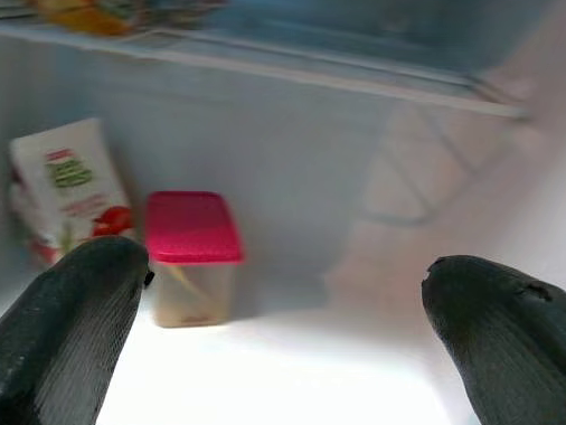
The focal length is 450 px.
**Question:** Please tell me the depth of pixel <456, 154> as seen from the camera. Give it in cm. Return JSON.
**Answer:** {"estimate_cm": 31.9}

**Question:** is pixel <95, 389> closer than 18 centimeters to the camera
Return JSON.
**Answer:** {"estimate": true}

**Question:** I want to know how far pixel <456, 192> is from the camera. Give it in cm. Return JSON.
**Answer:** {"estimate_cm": 31.9}

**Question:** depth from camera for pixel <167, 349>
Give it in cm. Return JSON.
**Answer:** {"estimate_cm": 30.2}

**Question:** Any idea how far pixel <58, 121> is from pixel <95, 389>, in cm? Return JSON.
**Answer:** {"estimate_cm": 31.6}

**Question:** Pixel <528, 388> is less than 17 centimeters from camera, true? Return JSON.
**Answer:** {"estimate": true}

